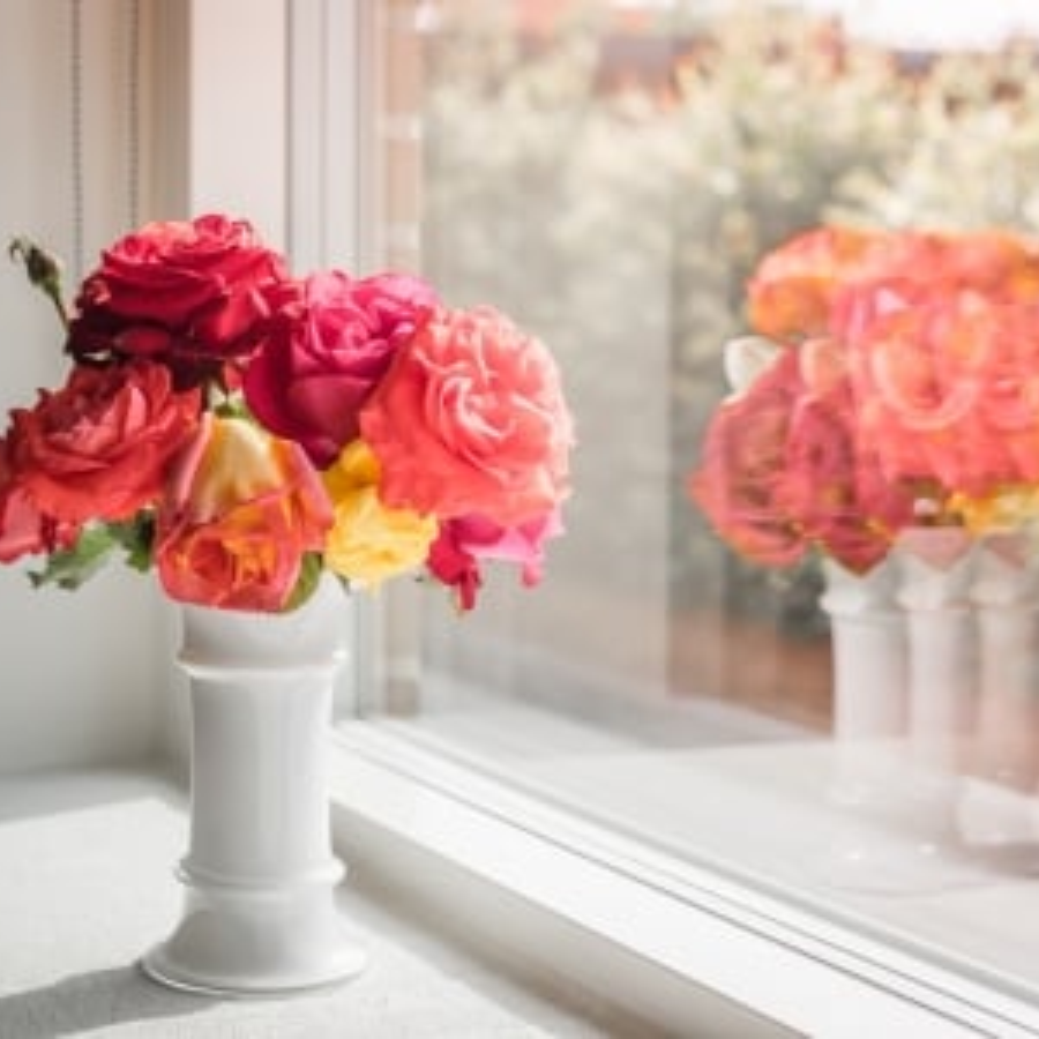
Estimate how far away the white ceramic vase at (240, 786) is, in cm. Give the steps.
Endpoints: (237, 612), (253, 996)
True span ≈ 16.6 cm
Apparent span = √((253 − 237)² + (996 − 612)²) = 384 px
Focal length ≈ 3320 px
Depth = focal length × true span / apparent span = 3320 × 16.6 / 384 = 143.5 cm
